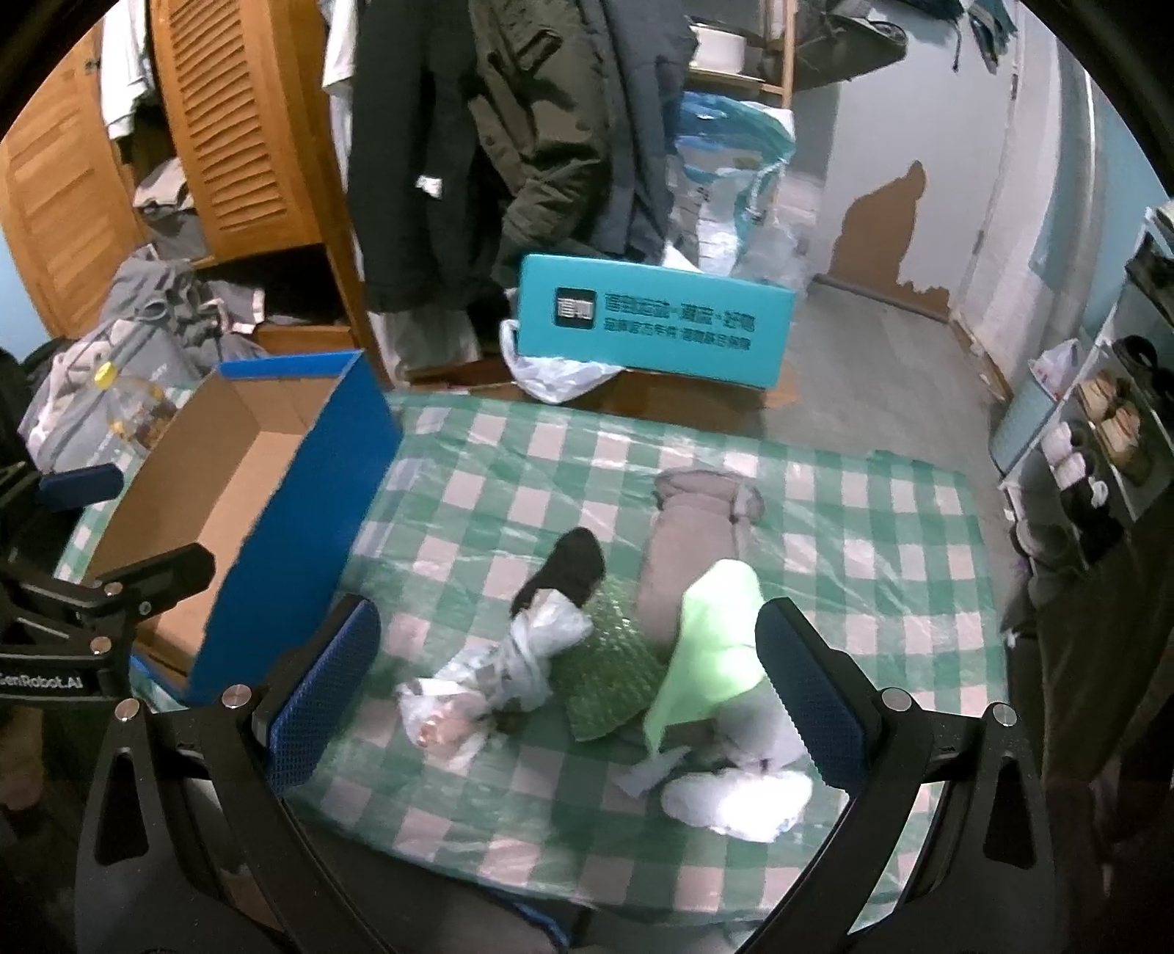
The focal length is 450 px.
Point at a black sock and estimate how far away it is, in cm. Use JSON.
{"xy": [573, 566], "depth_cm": 29.5}
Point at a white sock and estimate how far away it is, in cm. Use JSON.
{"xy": [734, 804], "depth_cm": 20.1}
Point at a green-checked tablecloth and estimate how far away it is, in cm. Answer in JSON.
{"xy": [844, 514], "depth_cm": 36.1}
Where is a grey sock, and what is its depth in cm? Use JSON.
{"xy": [687, 544], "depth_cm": 31.4}
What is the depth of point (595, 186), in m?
0.459
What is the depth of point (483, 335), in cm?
93.1
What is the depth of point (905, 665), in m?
0.273
